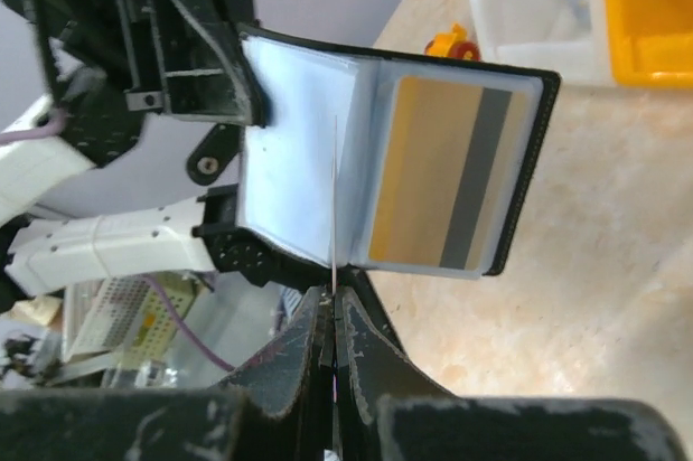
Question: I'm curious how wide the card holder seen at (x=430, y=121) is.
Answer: 13.2cm.

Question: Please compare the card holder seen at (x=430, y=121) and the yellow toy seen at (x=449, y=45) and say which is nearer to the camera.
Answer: The card holder.

